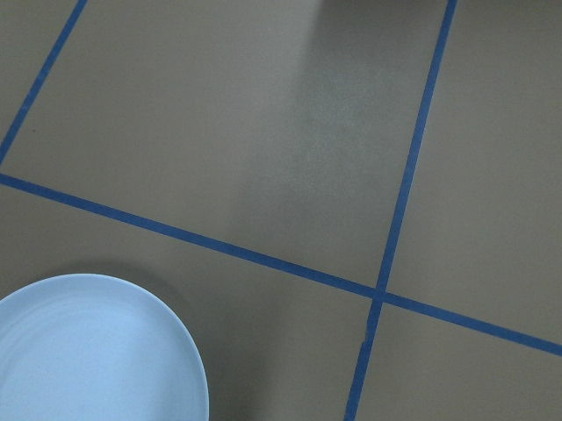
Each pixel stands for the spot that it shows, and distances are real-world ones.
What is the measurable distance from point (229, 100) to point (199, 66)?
52 millimetres

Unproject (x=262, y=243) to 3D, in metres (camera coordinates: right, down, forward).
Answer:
(-0.019, 0.033, 0.395)

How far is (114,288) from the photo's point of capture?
360mm

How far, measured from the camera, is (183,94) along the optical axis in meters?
0.43

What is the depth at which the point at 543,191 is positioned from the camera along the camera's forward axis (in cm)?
41.6

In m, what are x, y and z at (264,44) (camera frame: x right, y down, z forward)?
(-0.019, -0.182, 0.448)

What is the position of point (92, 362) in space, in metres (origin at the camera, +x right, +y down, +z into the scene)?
(-0.169, 0.137, 0.361)

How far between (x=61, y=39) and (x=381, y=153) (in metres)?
0.37

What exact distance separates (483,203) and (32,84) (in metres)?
0.49

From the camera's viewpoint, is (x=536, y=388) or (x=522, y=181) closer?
(x=536, y=388)

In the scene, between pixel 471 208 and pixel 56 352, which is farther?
pixel 471 208

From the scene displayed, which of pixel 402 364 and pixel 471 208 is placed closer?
pixel 402 364

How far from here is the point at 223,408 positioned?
0.36m

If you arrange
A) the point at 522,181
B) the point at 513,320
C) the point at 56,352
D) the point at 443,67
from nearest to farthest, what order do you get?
1. the point at 56,352
2. the point at 513,320
3. the point at 522,181
4. the point at 443,67

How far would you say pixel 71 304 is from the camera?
0.37 metres

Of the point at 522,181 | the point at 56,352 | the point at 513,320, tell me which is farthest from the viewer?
the point at 522,181

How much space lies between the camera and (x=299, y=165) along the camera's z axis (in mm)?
415

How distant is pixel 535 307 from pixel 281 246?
0.821 ft

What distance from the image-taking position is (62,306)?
36.6cm

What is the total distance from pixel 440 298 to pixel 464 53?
0.892 ft

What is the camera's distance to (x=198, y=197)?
0.40 metres

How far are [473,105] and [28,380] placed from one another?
1.671 feet

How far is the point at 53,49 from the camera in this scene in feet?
1.44
